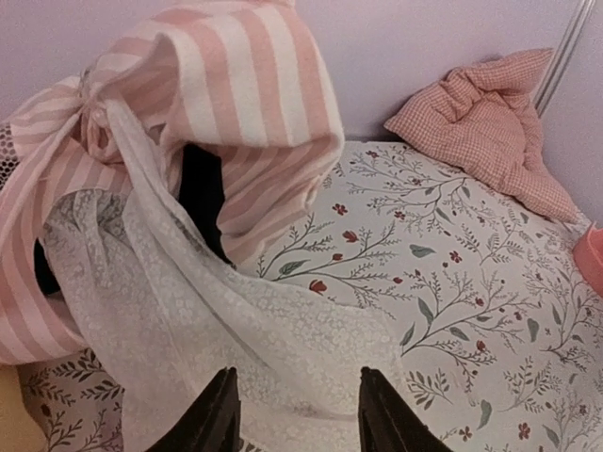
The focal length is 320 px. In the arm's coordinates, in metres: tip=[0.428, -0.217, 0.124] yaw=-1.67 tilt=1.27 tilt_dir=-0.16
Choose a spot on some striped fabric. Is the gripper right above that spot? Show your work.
Striped fabric: pixel (227, 77)
Going straight down, the gripper lands at: (264, 433)
Error right in the picture ≈ -0.040 m
Error up in the picture ≈ 0.080 m
Picture right, in the arm's axes = (cos(yaw), sin(yaw)) = (cos(-1.67), sin(-1.67)) = (-0.099, -0.995)
Picture up, in the arm's axes = (-sin(yaw), cos(yaw)) = (0.995, -0.099)
Move = error right × picture right + error up × picture up = -0.040 × (-0.099, -0.995) + 0.080 × (0.995, -0.099) = (0.084, 0.032) m
Target = tip + move = (0.428, -0.217) + (0.084, 0.032) = (0.512, -0.185) m
Length of the move = √(0.084² + 0.032²) = 0.090 m
Lined up (within 0.02 m)? 0.090 ≥ 0.02, so no
